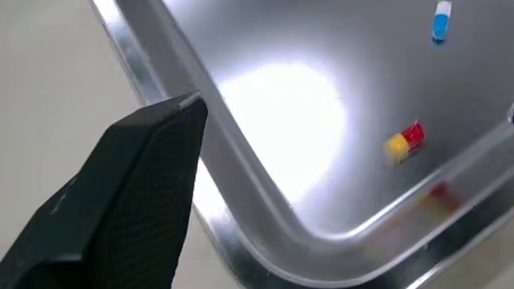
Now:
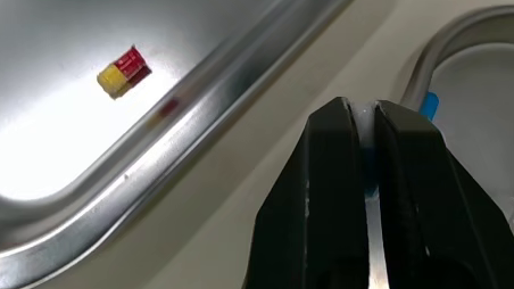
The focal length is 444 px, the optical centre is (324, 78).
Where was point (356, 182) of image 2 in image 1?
on the gripper
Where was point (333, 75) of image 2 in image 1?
out of view
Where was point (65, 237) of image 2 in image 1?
[371, 286]
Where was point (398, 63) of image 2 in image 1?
out of view
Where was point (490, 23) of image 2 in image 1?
out of view
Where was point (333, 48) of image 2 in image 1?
out of view
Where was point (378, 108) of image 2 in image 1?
on the gripper
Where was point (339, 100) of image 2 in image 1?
on the gripper
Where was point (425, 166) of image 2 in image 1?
on the gripper
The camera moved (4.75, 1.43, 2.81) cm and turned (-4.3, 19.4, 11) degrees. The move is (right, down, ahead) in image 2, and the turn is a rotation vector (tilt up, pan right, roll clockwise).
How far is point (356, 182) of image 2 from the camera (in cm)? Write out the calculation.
In image 1: it moves with the camera, so can't triangulate
Estimated depth ≈ 6.6 cm
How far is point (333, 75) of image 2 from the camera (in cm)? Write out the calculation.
In image 1: out of view, so can't triangulate
Estimated depth ≈ 17.3 cm
